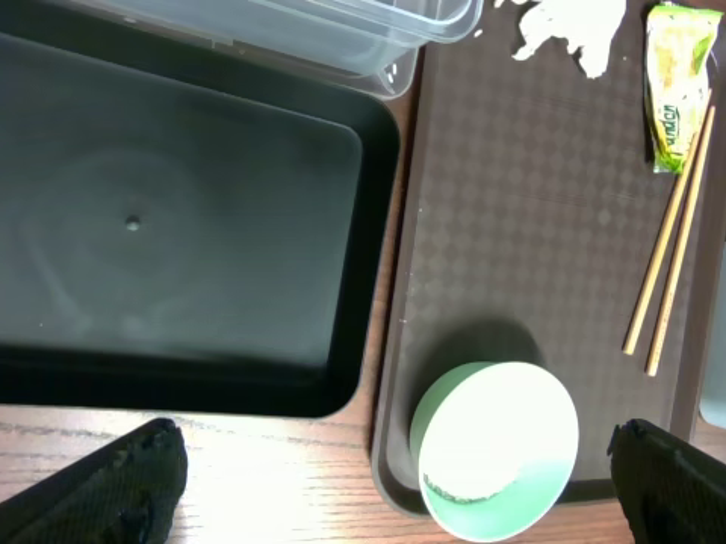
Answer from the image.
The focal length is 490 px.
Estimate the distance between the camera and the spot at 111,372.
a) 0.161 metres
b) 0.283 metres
b

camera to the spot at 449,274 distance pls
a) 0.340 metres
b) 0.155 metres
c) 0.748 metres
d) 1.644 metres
a

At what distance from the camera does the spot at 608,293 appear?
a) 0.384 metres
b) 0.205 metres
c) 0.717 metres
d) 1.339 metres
a

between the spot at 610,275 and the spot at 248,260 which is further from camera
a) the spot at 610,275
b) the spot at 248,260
a

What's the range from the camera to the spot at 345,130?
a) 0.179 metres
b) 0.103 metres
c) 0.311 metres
c

